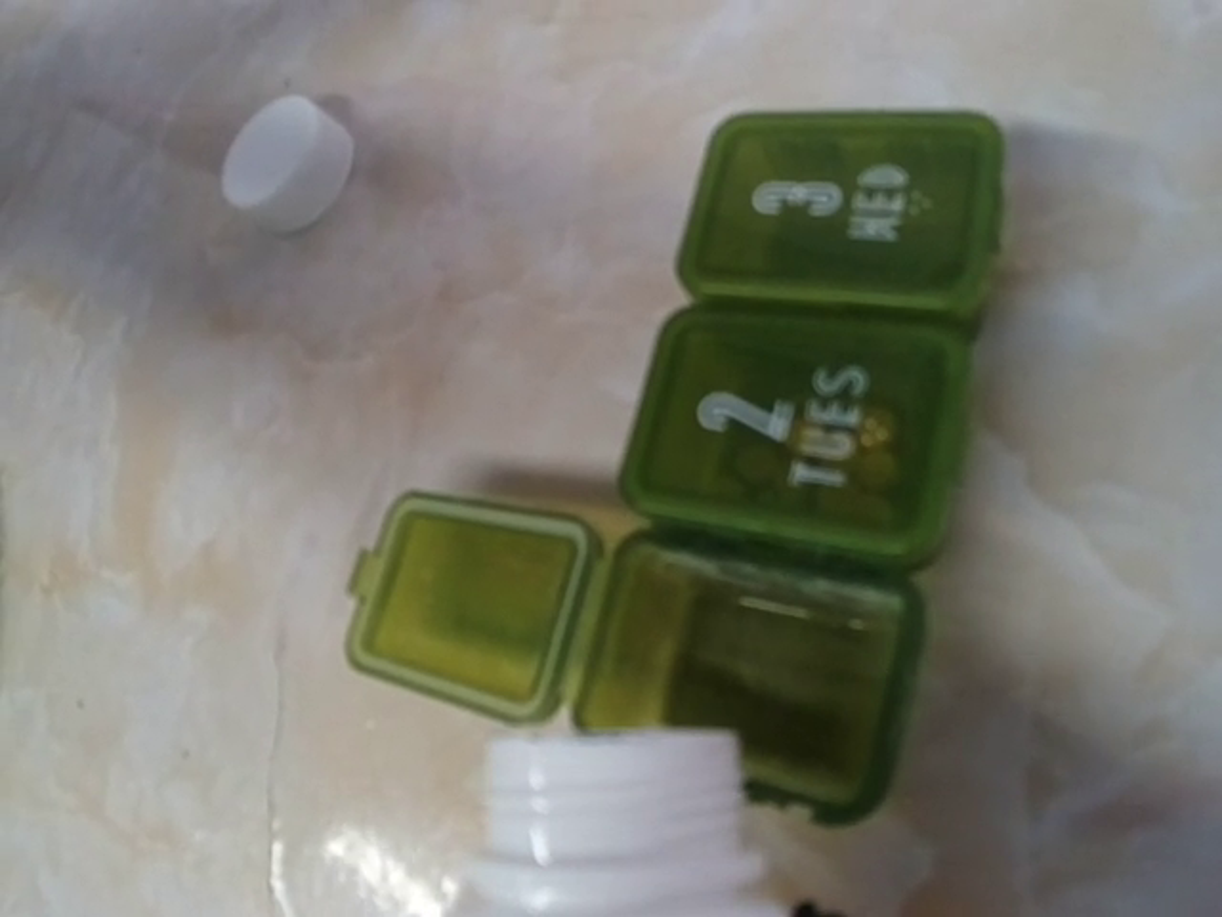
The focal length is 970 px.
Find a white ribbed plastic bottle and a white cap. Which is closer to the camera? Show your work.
White ribbed plastic bottle: pixel (608, 826), depth ~ 8.0 cm
White cap: pixel (291, 157), depth ~ 19.6 cm
Compare the depths: 8.0 < 19.6
Closer: white ribbed plastic bottle
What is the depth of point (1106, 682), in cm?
11.0
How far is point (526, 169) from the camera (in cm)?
18.0
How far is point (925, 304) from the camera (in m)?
0.110
